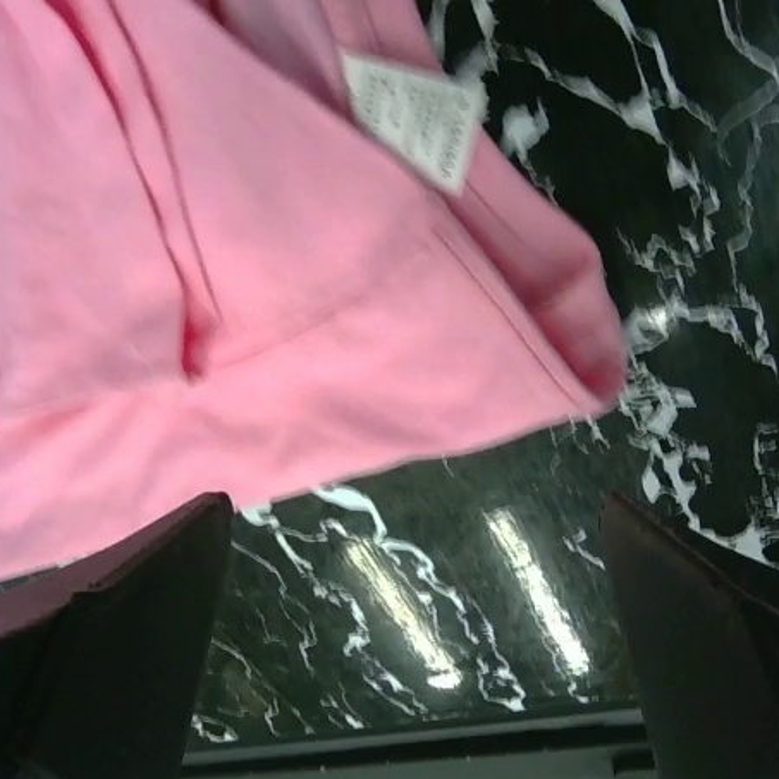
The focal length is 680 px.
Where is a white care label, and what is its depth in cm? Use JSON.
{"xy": [423, 116], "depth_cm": 19.5}
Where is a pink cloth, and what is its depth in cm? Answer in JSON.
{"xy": [157, 282], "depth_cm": 24.0}
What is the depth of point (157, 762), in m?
0.11
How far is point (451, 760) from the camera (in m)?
0.42
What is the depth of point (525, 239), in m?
0.21
